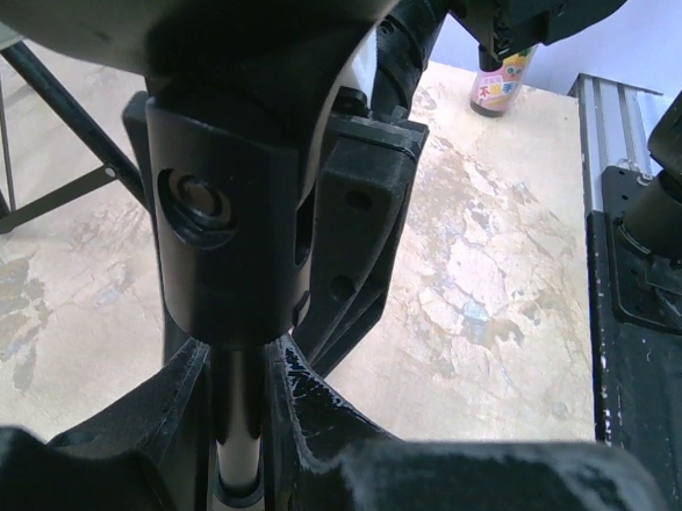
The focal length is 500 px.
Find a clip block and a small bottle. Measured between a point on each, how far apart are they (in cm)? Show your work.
Clip block: pixel (229, 239), depth ≈ 7.8 cm
Small bottle: pixel (496, 87), depth ≈ 54.6 cm
Offset in the image plane ≈ 31.5 cm
Depth offset = 54.6 − 7.8 = 46.8 cm
Distance = √(offset in the image plane² + depth offset²) = √(31.5² + 46.8²) = 56.4 cm
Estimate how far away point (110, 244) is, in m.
0.41
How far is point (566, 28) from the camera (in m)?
0.19
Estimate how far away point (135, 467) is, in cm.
5.0
